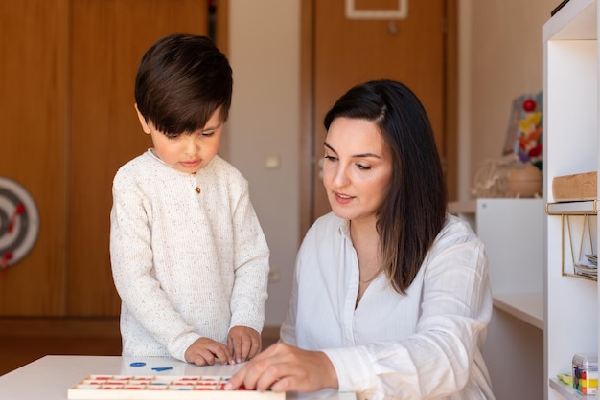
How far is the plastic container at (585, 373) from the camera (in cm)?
139.1
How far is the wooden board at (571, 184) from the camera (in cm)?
142.1
